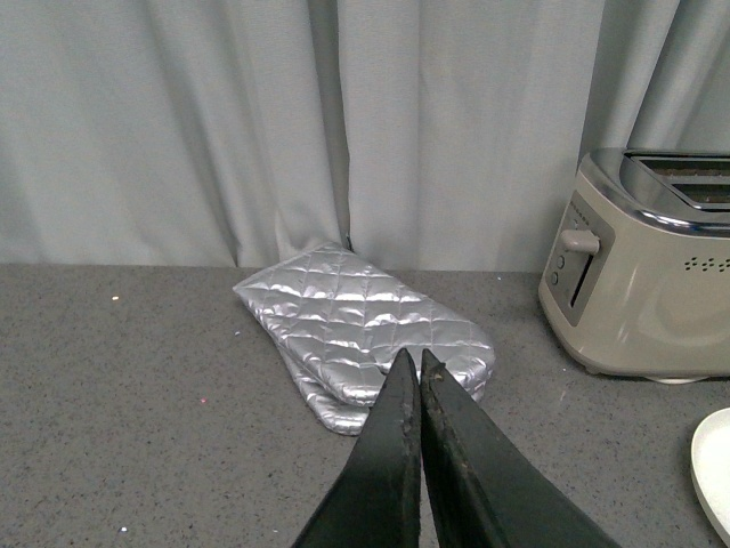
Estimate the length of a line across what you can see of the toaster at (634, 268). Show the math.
True size: about 23.2 cm
Opposite edges: (634, 150), (634, 375)
Size in pixels = 375 - 150 = 225 px
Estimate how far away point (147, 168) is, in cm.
52.6
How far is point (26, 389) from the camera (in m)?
0.43
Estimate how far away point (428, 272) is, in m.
0.62
